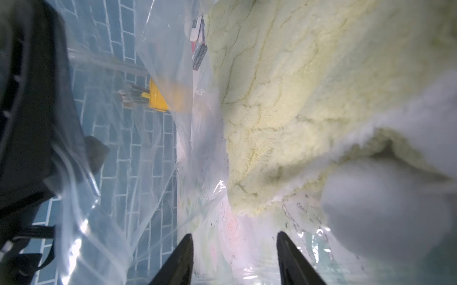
Distance the end effector must still advance to come level with the pale yellow blanket at pixel <296, 86> (centimeters)? A rough figure will do. Just the number.
=> 9
Compute the up-down displacement of the pale yellow blanket at pixel <296, 86> from the gripper's pointing axis in the end effector's frame. (Unit: centimeters) A rough figure will do.
=> up by 7
How far across, left or right, is the pale yellow blanket at pixel <296, 86> from the jaws (centimeters)? A rough figure will do.
=> right by 6
